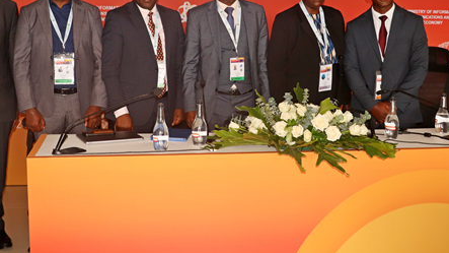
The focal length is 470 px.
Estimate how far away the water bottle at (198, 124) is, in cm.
250.6
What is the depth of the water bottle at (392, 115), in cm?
265.8
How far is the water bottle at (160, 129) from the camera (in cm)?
241.2
